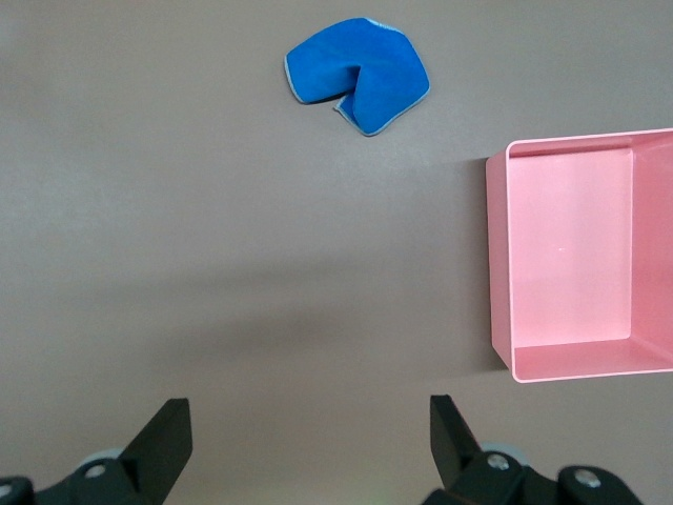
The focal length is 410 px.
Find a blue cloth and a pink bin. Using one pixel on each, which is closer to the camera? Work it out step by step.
Blue cloth: at (363, 60), depth ≈ 55.8 cm
Pink bin: at (580, 205), depth ≈ 61.8 cm
Compare the depths: 55.8 < 61.8
Closer: blue cloth
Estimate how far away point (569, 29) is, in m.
0.585
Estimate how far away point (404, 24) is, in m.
0.586
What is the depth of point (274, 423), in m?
0.667
